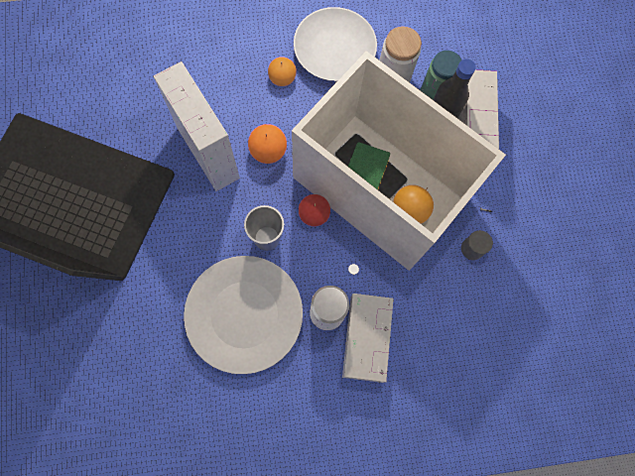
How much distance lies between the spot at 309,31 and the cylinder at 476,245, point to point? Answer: approximately 22.9 inches
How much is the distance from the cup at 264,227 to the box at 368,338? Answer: approximately 11.8 inches
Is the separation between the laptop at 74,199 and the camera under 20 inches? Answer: no
